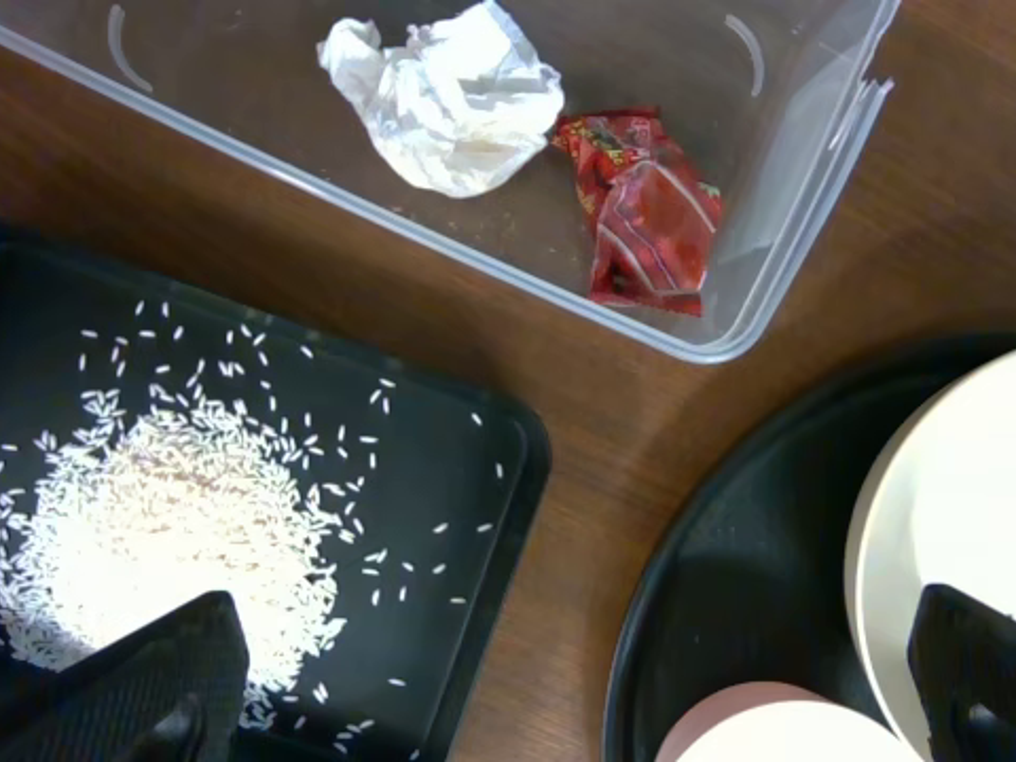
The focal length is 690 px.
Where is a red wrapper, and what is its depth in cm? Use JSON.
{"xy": [644, 202], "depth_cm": 25.8}
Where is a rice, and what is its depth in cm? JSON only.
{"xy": [157, 519], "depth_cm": 29.4}
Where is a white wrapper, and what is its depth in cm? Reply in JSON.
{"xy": [441, 96], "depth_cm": 27.7}
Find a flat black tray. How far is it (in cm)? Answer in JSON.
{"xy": [22, 318], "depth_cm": 29.0}
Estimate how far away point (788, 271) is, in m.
0.216
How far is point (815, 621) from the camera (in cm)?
31.5
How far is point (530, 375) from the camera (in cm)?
31.1
